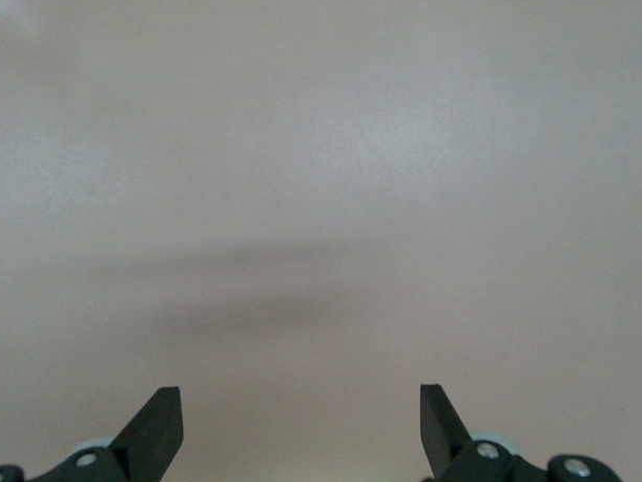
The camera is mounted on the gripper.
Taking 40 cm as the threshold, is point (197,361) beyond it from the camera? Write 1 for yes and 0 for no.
1
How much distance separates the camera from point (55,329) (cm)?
66.4 cm
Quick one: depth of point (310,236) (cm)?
62.5 cm
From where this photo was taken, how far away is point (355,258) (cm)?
62.7 cm
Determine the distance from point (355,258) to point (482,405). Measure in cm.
32.0 cm
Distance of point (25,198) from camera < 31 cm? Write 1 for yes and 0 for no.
0
